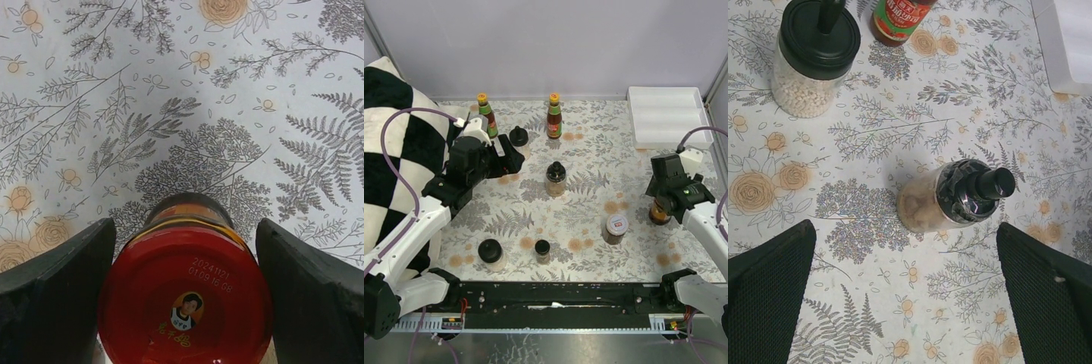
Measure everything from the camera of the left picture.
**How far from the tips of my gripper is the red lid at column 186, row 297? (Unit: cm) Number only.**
5

